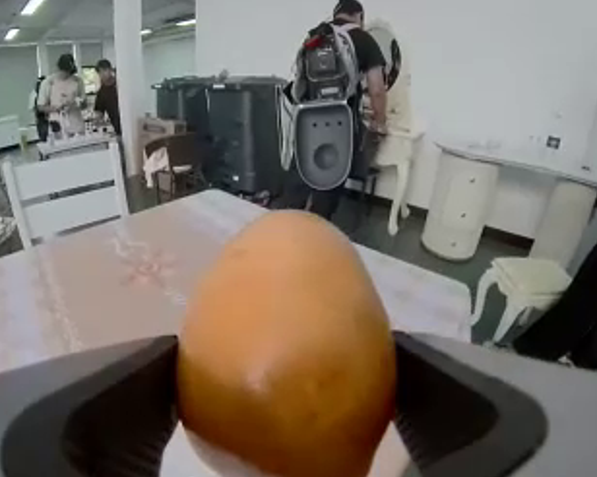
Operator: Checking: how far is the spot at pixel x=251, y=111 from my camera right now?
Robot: 2114 millimeters.
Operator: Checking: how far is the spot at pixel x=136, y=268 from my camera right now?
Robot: 477 millimeters.
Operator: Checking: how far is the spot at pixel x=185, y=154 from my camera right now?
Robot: 2056 millimeters.
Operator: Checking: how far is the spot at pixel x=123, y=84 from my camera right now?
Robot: 2552 millimeters.
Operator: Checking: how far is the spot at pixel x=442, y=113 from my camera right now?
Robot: 2059 millimeters.
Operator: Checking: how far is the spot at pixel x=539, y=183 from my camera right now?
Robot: 1855 millimeters.
